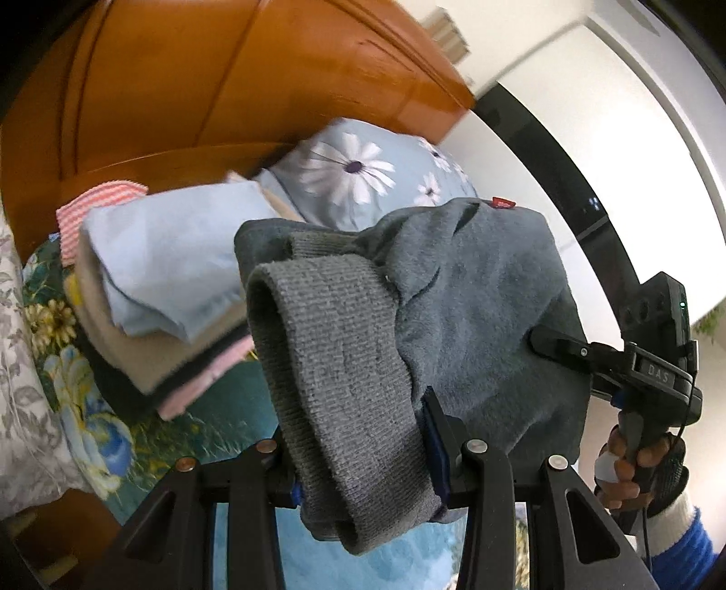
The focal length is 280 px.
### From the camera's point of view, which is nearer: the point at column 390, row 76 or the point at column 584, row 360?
The point at column 584, row 360 is closer.

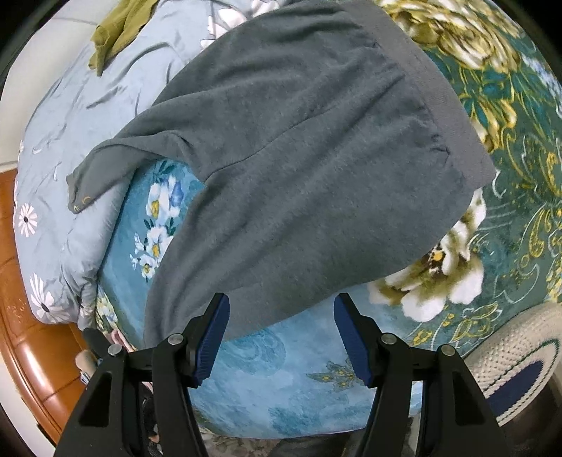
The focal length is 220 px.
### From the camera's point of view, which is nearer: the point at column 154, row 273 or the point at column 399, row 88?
The point at column 399, row 88 is closer.

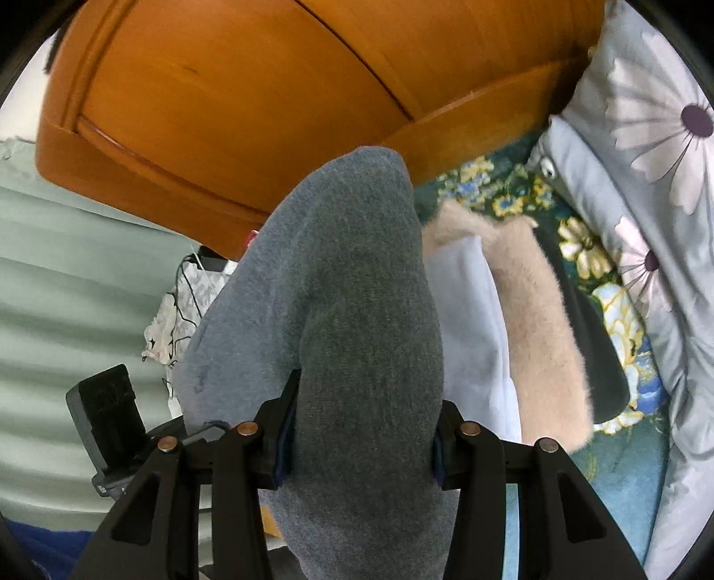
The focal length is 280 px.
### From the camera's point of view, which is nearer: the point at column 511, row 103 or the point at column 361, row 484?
The point at column 361, row 484 is closer.

